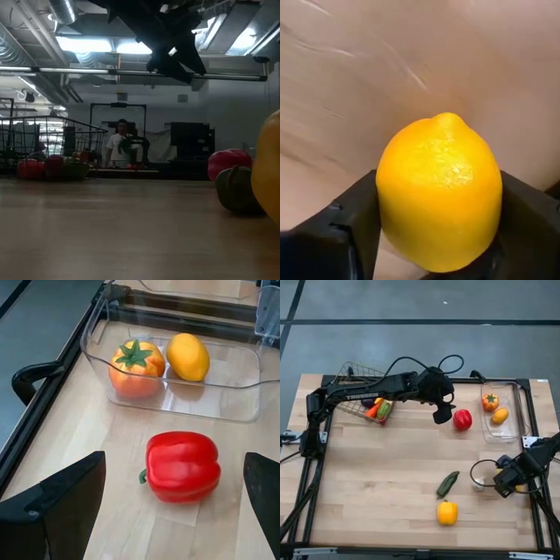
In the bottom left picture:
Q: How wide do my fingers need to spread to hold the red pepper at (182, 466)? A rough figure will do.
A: Roughly 8 centimetres.
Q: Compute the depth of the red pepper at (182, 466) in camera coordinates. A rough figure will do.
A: Roughly 26 centimetres.
